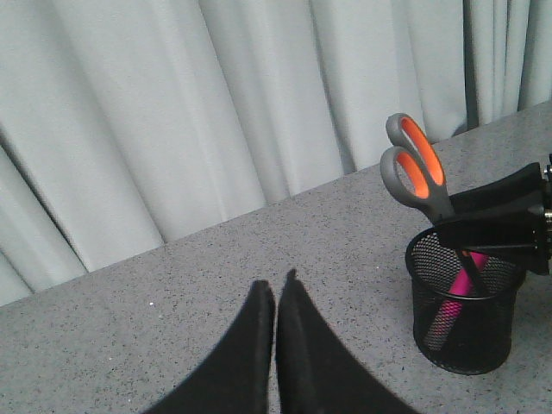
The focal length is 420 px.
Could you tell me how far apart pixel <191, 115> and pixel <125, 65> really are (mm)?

96 millimetres

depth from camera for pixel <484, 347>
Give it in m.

0.353 metres

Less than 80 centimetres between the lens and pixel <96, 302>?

Yes

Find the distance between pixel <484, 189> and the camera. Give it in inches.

12.2 inches

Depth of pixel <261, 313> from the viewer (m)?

0.091 metres

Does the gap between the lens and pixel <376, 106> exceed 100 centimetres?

No

